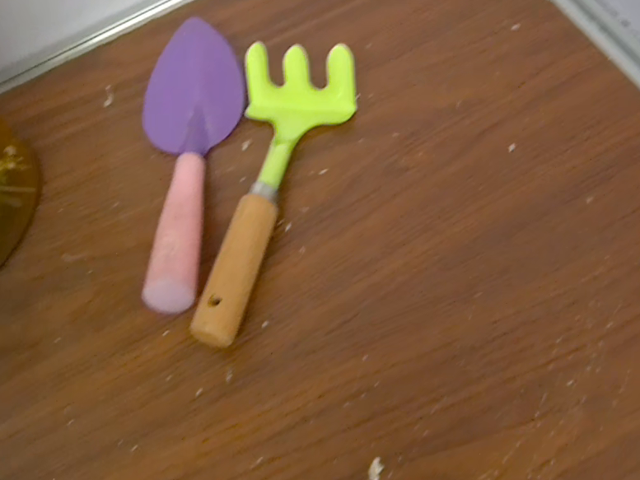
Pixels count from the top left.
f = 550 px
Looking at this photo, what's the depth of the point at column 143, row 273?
13.2 inches.
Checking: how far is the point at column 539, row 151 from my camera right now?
12.8 inches.
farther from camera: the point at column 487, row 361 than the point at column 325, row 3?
No.
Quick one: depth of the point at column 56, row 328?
13.0 inches.
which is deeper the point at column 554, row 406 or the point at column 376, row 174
The point at column 376, row 174.
